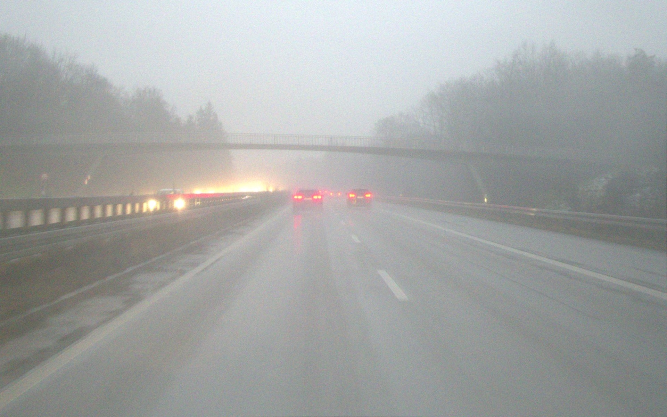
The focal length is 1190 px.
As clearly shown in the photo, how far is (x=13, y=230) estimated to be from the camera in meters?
17.2

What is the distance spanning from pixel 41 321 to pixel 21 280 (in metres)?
3.43

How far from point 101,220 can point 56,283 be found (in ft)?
26.1

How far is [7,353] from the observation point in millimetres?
11185

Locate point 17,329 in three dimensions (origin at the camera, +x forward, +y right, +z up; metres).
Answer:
(12.20, -3.22, -1.28)

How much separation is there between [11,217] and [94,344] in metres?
6.18

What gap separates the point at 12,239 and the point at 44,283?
4.44 ft

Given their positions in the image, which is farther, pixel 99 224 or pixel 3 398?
pixel 99 224

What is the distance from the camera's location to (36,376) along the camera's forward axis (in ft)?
30.8

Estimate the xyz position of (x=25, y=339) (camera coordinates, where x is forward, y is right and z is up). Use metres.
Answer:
(11.87, -3.05, -1.34)

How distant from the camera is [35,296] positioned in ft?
48.2

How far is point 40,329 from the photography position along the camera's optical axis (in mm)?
12804

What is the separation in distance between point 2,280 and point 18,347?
190 inches

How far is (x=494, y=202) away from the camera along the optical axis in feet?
220

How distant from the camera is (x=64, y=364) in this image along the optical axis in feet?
33.7

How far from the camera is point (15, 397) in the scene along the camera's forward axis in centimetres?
870

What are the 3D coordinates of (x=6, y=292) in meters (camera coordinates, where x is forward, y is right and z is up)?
(14.58, -3.97, -1.07)

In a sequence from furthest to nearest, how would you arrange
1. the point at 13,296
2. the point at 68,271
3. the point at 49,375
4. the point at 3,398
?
the point at 68,271 → the point at 13,296 → the point at 49,375 → the point at 3,398

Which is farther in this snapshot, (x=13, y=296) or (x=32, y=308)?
(x=13, y=296)

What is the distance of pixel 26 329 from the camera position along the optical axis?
40.2 feet

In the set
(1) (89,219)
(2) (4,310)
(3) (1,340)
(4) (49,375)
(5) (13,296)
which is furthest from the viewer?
(1) (89,219)

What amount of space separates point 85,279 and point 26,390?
8.68 meters
